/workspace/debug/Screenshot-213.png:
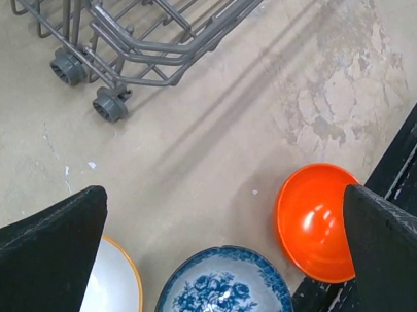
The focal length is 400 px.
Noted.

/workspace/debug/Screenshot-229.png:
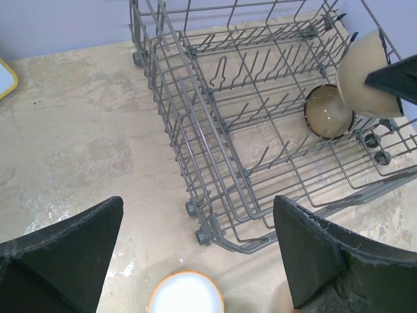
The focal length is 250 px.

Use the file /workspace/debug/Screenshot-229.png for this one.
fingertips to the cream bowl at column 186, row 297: 13 in
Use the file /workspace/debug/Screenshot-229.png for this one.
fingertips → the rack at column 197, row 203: 12 in
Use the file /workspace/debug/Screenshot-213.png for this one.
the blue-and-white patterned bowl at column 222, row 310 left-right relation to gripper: left
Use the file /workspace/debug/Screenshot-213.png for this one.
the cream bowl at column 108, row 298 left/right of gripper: left
